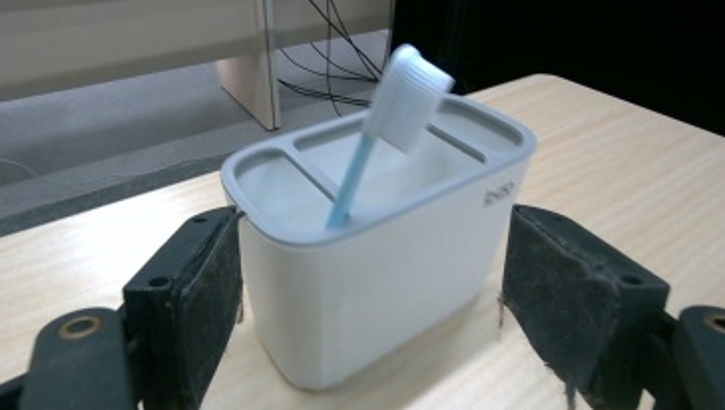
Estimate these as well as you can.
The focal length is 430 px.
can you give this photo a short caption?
toothbrush in a white holder between gripper fingers
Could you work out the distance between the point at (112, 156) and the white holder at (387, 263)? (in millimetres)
1707 mm
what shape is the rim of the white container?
a rounded rectangle
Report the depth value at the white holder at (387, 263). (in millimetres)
185 mm
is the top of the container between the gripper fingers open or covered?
open
